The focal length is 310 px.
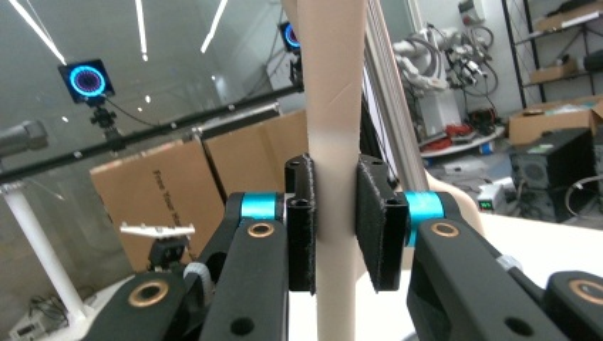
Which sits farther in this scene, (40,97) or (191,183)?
(40,97)

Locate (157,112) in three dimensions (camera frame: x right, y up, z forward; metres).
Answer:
(-1.251, 0.500, 2.665)

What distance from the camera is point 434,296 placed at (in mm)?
64

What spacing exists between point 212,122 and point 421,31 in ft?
6.926

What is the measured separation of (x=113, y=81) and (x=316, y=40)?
9.826ft

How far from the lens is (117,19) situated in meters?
2.527

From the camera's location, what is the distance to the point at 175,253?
41.7 centimetres

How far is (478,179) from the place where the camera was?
219.9 centimetres

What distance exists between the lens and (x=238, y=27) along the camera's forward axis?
113.95 inches

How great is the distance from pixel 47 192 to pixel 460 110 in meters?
3.794

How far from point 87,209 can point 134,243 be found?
0.971 metres

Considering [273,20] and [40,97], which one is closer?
[40,97]

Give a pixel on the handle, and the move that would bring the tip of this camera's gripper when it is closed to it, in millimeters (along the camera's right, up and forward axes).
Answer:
(334, 176), offset (1, 6, -20)

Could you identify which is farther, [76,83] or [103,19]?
[103,19]

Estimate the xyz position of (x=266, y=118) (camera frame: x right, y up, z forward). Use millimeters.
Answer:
(-262, 391, 2328)

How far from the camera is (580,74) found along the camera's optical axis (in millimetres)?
2349

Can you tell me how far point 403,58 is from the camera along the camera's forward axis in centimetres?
278.2

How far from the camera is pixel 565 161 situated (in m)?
1.409
